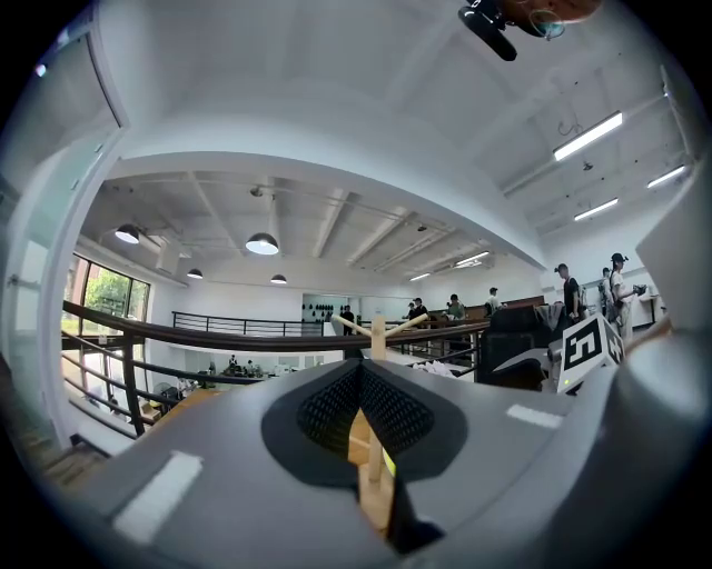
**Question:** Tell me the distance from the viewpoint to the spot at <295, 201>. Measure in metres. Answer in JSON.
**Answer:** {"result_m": 3.462}

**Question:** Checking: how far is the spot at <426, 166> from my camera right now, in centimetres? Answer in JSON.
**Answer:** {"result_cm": 157.6}

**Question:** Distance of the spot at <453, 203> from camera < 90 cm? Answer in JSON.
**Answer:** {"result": false}

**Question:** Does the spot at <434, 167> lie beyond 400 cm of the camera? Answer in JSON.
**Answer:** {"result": false}

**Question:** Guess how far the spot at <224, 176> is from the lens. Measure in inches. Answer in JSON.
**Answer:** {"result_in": 90.2}

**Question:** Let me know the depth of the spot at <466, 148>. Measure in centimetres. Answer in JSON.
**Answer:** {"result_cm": 202.6}

